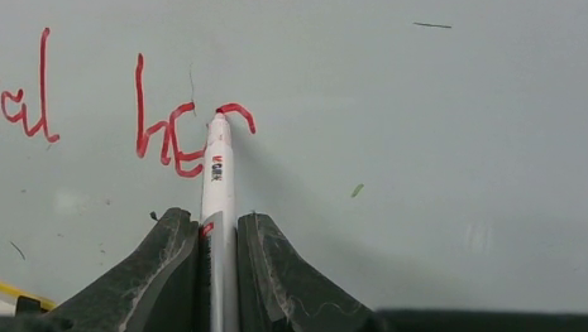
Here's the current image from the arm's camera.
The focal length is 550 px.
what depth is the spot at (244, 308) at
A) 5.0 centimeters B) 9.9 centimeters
B

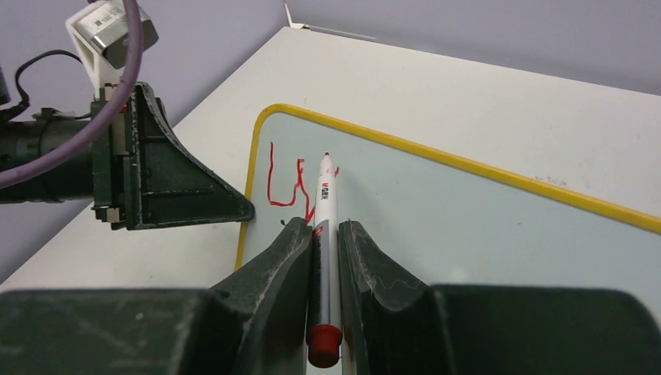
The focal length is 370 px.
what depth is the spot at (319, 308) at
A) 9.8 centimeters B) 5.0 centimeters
A

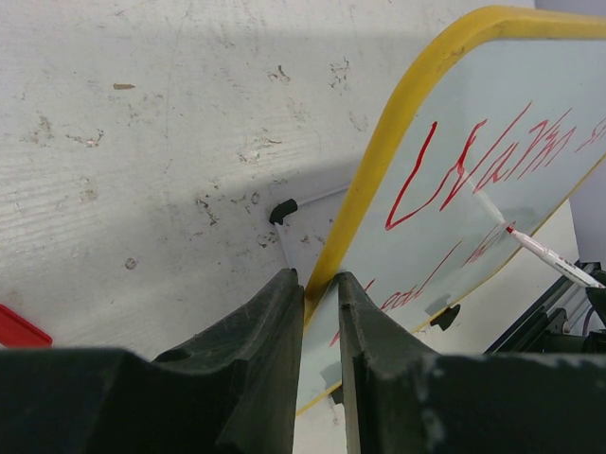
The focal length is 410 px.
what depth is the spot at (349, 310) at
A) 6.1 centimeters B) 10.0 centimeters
B

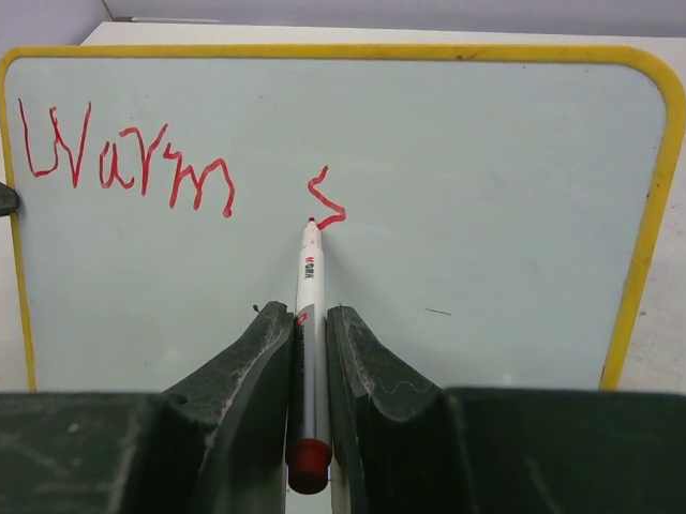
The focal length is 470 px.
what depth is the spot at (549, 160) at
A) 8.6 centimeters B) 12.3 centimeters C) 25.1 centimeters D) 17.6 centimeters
D

